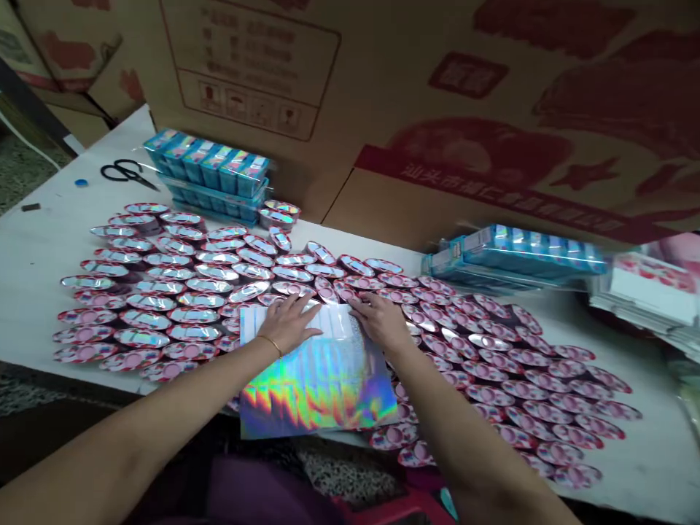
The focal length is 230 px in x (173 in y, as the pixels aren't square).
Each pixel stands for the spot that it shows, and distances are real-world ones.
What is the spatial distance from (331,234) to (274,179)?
0.23m

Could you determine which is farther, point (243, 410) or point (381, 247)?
point (381, 247)

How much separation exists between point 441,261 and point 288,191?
1.376ft

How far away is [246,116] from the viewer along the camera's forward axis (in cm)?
36.1

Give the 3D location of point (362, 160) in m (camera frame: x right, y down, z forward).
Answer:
(0.017, -0.242, 0.435)

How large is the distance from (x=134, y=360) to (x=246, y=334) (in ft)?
0.61

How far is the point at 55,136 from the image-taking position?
0.40 metres

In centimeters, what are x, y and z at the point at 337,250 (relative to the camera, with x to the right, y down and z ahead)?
(-3.9, -4.2, 62.1)

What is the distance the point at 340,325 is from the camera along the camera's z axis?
44.8 centimetres

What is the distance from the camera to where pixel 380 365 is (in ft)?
1.45

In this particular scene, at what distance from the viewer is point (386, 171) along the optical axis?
45.6 centimetres

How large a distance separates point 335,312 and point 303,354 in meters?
0.12

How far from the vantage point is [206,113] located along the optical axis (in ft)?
1.17

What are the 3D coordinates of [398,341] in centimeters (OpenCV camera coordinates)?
(6.8, 16.1, 38.7)

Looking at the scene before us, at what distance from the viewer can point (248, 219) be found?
502 mm

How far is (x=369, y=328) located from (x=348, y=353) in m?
0.07

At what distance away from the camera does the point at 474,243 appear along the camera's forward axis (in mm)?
550

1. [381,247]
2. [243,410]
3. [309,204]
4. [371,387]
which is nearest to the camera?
[243,410]

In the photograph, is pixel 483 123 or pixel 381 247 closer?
pixel 483 123

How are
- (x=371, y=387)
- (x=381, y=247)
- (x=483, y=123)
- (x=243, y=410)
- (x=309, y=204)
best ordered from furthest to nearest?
(x=381, y=247), (x=309, y=204), (x=371, y=387), (x=483, y=123), (x=243, y=410)

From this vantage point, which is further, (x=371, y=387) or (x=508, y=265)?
(x=508, y=265)

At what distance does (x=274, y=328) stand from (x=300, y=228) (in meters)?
0.35

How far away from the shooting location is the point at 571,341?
84.0cm
